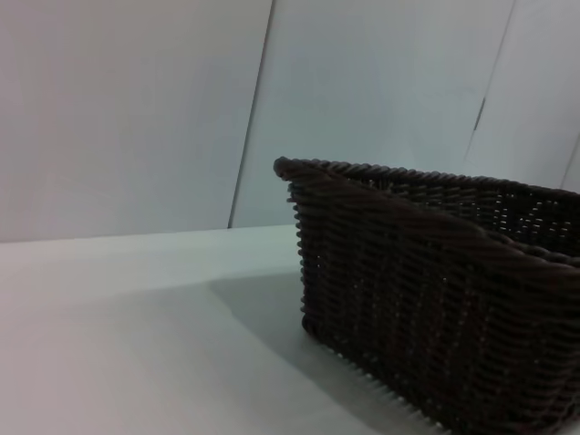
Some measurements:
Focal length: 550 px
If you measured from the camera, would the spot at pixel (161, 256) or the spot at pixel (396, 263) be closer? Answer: It's the spot at pixel (396, 263).
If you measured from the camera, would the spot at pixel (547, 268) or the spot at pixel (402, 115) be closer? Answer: It's the spot at pixel (547, 268).
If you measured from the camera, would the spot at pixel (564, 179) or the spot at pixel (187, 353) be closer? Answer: It's the spot at pixel (187, 353).
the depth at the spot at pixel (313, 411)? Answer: The camera is 34.8 cm from the spot at pixel (313, 411).
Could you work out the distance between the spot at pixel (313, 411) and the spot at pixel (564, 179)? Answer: Around 87.2 cm, point to point.
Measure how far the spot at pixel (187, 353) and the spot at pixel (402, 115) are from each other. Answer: roughly 45.0 cm
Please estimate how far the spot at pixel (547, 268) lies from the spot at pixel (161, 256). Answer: roughly 35.1 cm
